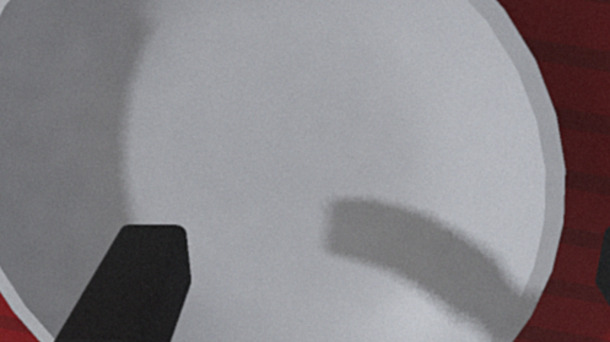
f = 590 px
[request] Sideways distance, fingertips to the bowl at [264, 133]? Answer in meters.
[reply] 0.024 m to the left
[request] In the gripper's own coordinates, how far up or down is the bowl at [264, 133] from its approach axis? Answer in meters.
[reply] 0.013 m up
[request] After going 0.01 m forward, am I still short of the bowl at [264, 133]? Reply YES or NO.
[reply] YES
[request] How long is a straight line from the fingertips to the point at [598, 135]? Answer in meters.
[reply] 0.045 m
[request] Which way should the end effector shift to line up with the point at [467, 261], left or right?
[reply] right
